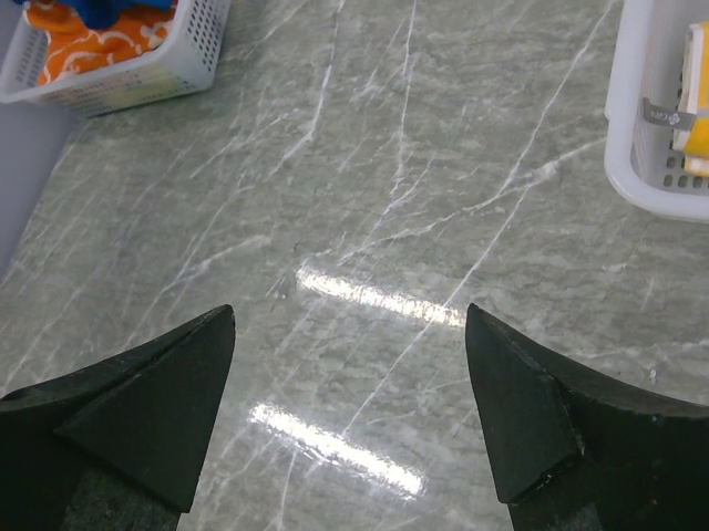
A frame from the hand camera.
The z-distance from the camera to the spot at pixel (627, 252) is 34.3 cm.
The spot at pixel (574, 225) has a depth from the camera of 36.5 cm.
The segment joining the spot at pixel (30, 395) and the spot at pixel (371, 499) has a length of 34.8 cm.
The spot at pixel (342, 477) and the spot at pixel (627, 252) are 30.3 cm apart.
